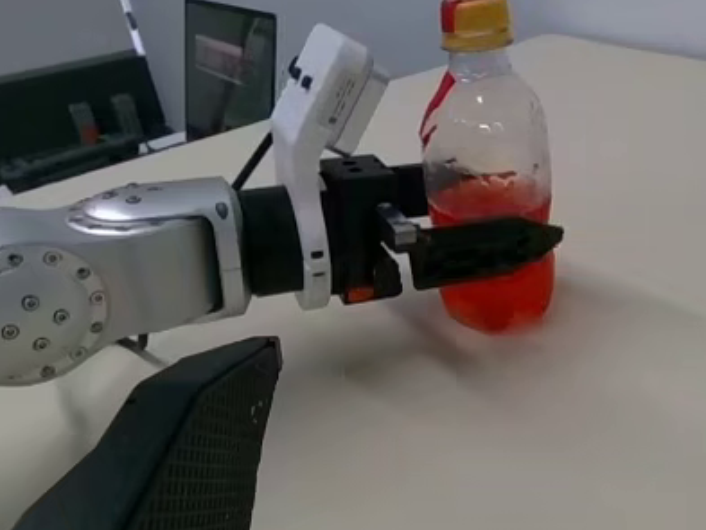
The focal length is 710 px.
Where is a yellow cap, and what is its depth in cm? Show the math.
Pixel: (478, 20)
Endpoints: (442, 22), (511, 22)
Size in the image = 511 - 442 = 69 px
Actual size ~ 2.7 cm
Depth = focal length * actual size / size in the image = 710 * 2.7 / 69 = 27.8 cm
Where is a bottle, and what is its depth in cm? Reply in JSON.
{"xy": [485, 130], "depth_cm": 30.1}
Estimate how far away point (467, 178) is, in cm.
30.8
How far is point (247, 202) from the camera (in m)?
0.294
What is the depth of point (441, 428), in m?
0.308
